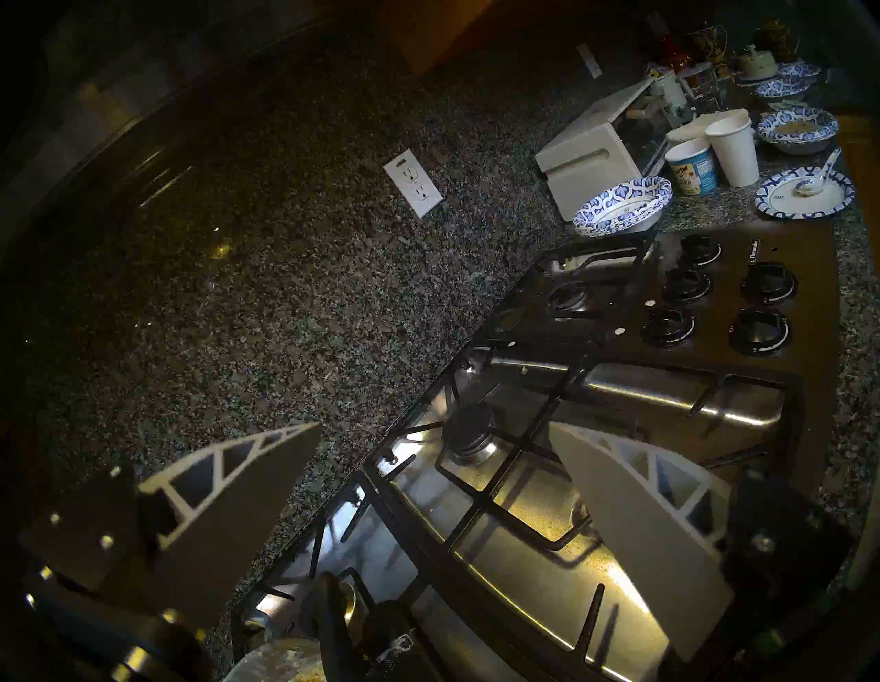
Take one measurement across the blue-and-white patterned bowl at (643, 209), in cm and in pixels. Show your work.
Physical size ≈ 17.3 cm
Edge pixels: (573, 224), (671, 194)
Size in pixels = √((671 - 573)² + (224 - 194)²) = 102 px
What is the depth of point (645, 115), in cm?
59.5
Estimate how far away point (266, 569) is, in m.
0.49
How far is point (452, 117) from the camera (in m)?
0.64
